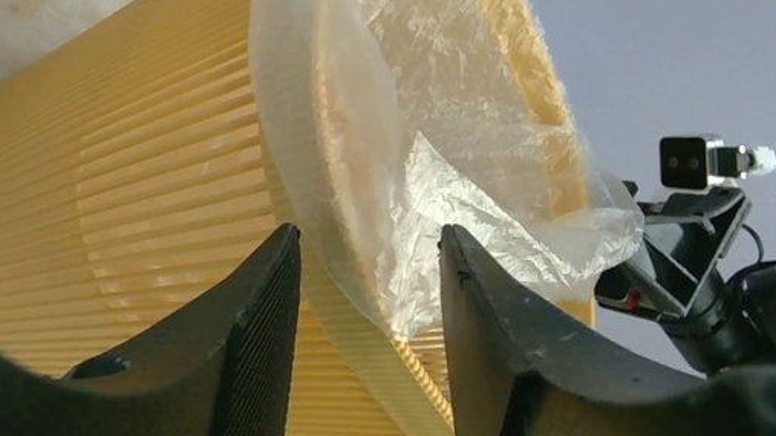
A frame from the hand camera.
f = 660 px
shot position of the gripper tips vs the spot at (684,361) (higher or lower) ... higher
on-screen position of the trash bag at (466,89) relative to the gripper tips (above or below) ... above
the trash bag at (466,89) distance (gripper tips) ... 8.9 inches
